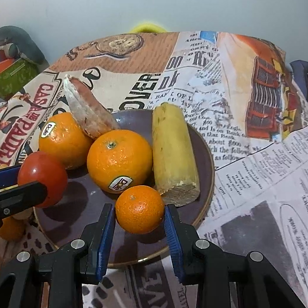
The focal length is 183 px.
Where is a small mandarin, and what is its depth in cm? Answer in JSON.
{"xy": [140, 209], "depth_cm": 10.9}
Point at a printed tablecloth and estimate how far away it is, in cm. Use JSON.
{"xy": [290, 192], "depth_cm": 13.8}
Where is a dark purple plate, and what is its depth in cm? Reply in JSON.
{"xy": [202, 159], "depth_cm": 17.0}
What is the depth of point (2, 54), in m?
0.952
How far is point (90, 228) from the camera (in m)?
0.089
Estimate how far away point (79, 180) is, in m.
0.201
